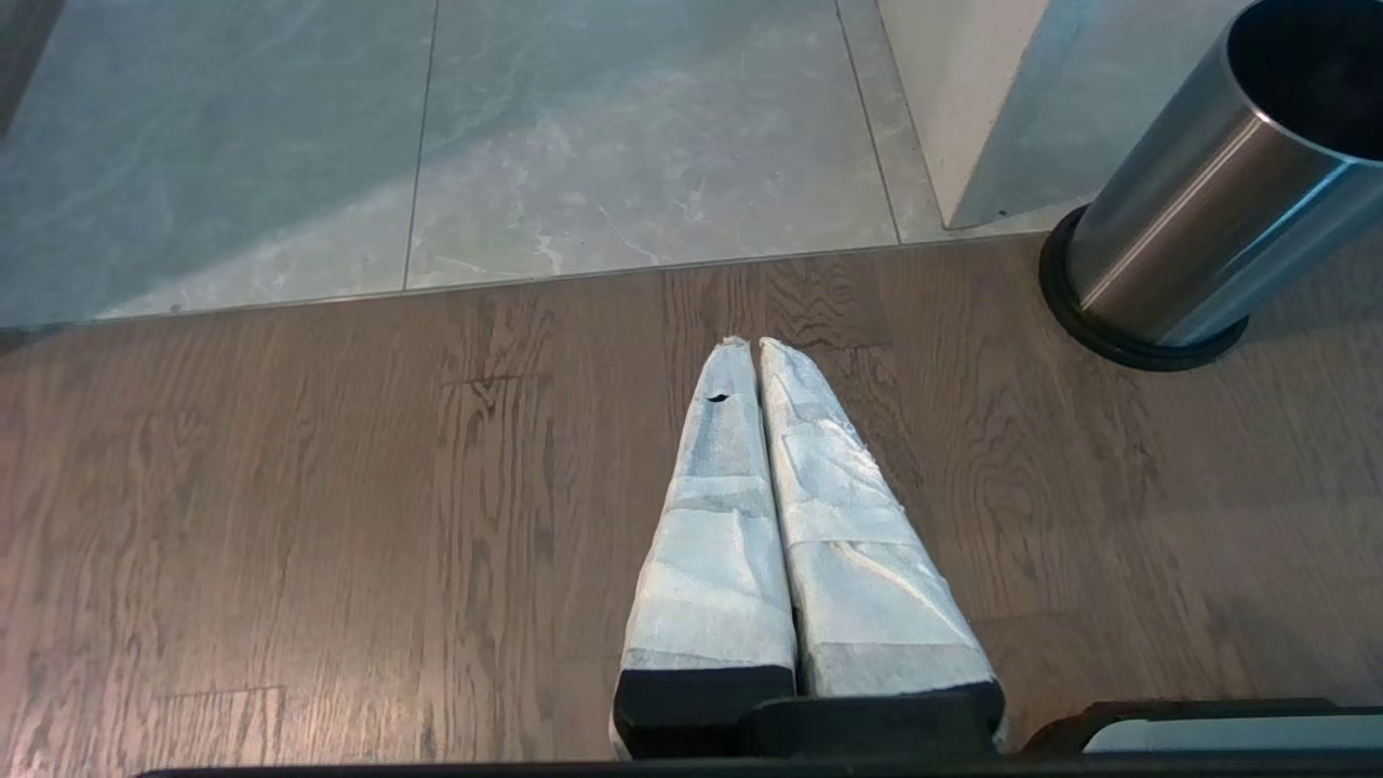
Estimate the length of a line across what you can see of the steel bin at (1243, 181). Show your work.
True span: about 18.6 cm
Opposite edges: (1160, 111), (1327, 253)
Span in pixels = sqrt((1327 - 1160)^2 + (253 - 111)^2) = 219 px
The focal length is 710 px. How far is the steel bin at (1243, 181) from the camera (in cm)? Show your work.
Distance from the camera = focal length * true span / span in pixels = 710 * 18.6 / 219 = 60.3 cm
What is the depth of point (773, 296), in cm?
83.3
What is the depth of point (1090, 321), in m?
0.779
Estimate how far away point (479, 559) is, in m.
0.713
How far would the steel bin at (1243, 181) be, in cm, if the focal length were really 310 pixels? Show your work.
Distance from the camera = focal length * true span / span in pixels = 310 * 18.6 / 219 = 26.3 cm
